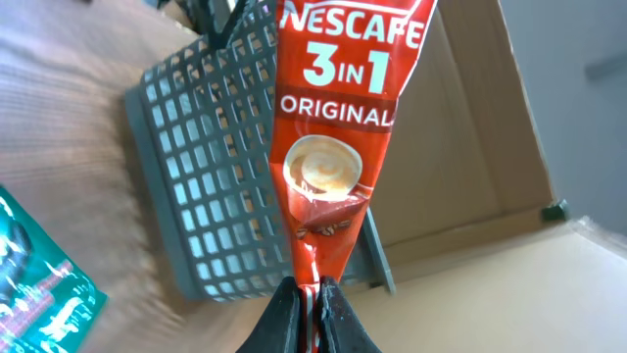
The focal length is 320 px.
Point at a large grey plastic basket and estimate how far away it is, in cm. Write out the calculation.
Location: (201, 98)
Endpoints: (199, 40), (216, 299)
Apparent size = √((216 - 199)² + (299 - 40)²) = 260 px
Physical size ≈ 33.2 cm
Depth = focal length × physical size / apparent size = 320 × 33.2 / 260 = 40.9 cm
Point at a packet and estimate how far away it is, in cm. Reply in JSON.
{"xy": [53, 300], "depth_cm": 25.2}
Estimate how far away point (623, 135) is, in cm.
203.5
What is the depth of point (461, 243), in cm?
88.1
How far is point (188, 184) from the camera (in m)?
0.408
